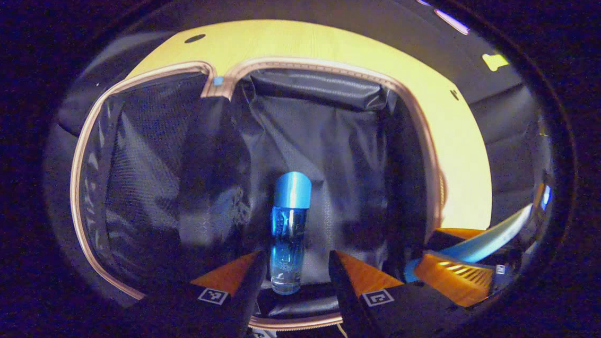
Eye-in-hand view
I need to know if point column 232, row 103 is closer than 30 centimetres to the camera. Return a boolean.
True
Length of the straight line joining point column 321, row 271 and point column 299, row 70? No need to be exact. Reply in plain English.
About 29 centimetres apart.
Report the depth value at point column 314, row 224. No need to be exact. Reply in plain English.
Close to 19 centimetres.
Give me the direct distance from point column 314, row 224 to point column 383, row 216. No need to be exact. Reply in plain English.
10 centimetres
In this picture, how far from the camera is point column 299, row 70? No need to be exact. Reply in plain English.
It's roughly 18 centimetres from the lens.
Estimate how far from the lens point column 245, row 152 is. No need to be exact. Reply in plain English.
That's 18 centimetres.
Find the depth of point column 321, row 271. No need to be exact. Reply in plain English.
It's 18 centimetres away.
